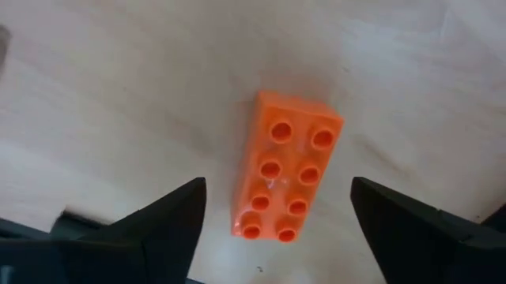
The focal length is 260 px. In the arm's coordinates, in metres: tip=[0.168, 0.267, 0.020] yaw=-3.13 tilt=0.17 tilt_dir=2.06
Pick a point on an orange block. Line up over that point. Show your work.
Orange block: pixel (286, 167)
Where the gripper would land: (279, 185)
Offset right in the image: about 0.001 m
Offset up in the image: about 0.013 m
Image right, in the arm's axes = (cos(yaw), sin(yaw)) = (cos(-3.13), sin(-3.13)) = (-1.000, -0.012)
Image up, in the arm's axes = (-sin(yaw), cos(yaw)) = (0.012, -1.000)
Move = offset right * image right + offset up * image up = 0.001 * (-1.000, -0.012) + 0.013 * (0.012, -1.000) = (-0.001, -0.013) m
New position = tip + move = (0.168, 0.267) + (-0.001, -0.013) = (0.167, 0.254) m
Length of the move = sqrt((-0.001)^2 + (-0.013)^2) = 0.013 m
Lined up to begin with (within 0.02 m)? 0.013 < 0.02, so yes
